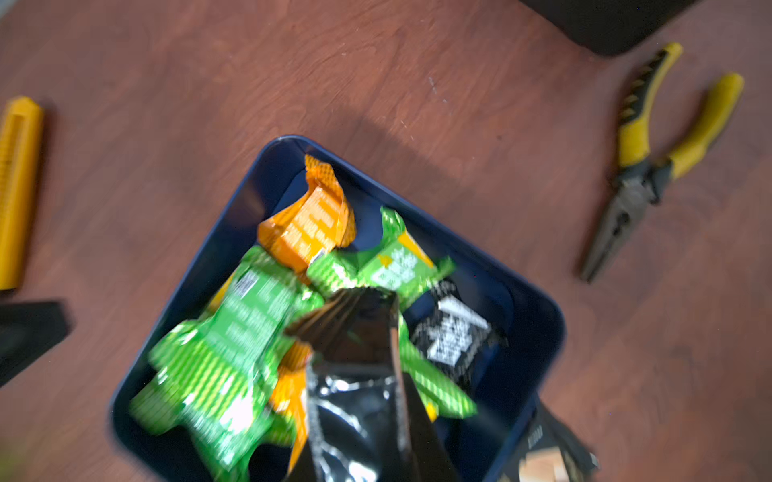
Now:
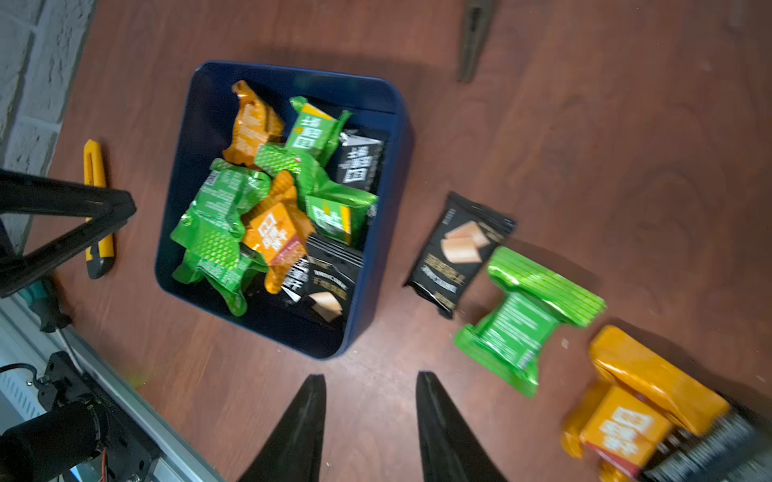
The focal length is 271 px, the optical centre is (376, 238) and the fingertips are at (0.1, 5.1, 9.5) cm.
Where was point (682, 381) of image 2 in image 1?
out of view
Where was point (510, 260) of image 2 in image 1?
out of view
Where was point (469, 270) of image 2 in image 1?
out of view
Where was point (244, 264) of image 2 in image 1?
[260, 427]
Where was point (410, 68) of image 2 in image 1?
[527, 236]
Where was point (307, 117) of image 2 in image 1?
[401, 250]
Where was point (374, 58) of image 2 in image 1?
[489, 200]
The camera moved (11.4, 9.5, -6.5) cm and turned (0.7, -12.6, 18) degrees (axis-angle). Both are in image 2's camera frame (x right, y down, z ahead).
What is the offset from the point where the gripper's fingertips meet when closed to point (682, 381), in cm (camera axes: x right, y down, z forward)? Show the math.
Match in image 1: out of view, so can't triangulate
Estimated depth ~ 16.5 cm
Right of the camera ~ 18.7 cm
Down from the camera ~ 8.1 cm
From the fingertips = (right, down, depth) - fingertips = (18.7, 8.1, 16.5) - (0.1, 5.1, 9.5) = (18.6, 3.0, 7.0) cm
Would the fingertips close on that exact spot? no
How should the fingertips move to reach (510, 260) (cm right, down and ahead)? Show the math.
Match in image 1: out of view, so can't triangulate
Estimated depth ~ 19.3 cm
Right of the camera = (x - centre x) * depth / focal length = (510 - 376) * 19.3 / 271 = 9.5 cm
Down from the camera = (y - centre y) * depth / focal length = (260 - 238) * 19.3 / 271 = 1.6 cm
From the fingertips = (right, down, depth) - fingertips = (9.5, 1.6, 19.3) - (0.1, 5.1, 9.5) = (9.4, -3.5, 9.8) cm
Would the fingertips close on that exact spot? no
